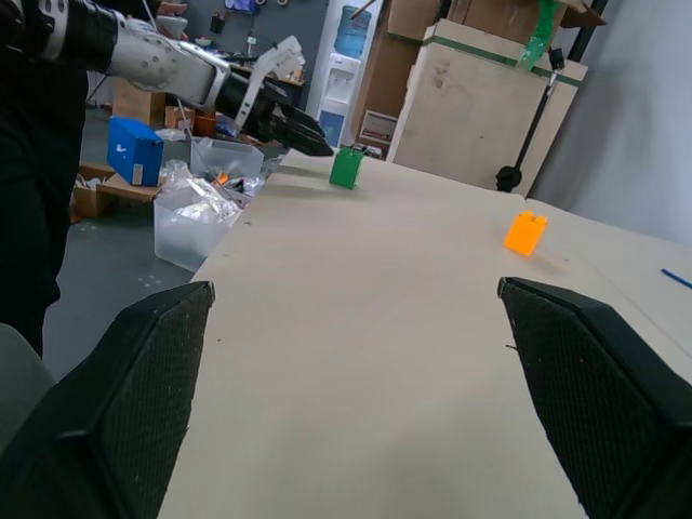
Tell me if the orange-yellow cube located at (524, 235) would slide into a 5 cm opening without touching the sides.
Yep
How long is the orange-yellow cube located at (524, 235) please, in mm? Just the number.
47
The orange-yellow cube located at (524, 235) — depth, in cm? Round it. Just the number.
48
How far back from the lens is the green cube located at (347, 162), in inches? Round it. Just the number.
20
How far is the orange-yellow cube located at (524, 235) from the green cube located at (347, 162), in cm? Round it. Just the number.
22
